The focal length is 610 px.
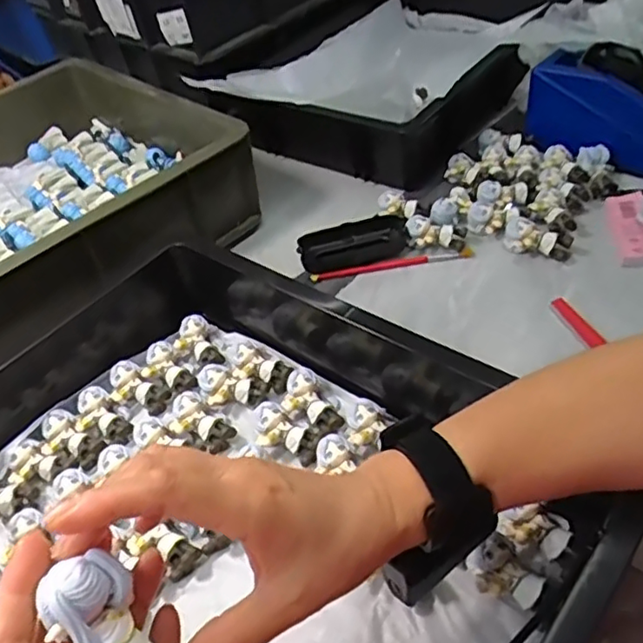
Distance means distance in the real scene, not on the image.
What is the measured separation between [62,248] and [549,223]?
0.44 m

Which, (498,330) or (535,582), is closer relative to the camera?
(535,582)

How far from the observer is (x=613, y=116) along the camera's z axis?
523 millimetres

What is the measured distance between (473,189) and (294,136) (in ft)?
0.71

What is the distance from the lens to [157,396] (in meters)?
0.52

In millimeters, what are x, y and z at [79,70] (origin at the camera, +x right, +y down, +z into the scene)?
(-308, -320, 775)

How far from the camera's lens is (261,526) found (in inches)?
9.77

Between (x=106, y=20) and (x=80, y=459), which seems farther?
(x=106, y=20)

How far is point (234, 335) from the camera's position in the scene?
0.56 m

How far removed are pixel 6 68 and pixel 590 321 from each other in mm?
1852

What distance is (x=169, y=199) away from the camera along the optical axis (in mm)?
592

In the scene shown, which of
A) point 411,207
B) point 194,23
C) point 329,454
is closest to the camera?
point 329,454

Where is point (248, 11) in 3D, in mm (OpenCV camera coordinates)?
(-84, -358, 703)

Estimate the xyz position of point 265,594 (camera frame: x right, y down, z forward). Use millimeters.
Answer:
(-23, 112, 249)

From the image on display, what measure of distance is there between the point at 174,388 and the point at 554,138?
0.45m

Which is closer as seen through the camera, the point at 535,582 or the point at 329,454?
the point at 535,582

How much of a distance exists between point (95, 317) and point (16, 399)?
104 millimetres

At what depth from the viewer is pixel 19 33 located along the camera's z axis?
5.256ft

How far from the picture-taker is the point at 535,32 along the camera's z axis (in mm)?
570

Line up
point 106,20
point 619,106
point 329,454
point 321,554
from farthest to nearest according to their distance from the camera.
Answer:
1. point 106,20
2. point 619,106
3. point 329,454
4. point 321,554

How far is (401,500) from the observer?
28.7 cm

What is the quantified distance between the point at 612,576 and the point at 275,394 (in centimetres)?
28.2

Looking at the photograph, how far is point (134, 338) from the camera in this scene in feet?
1.83
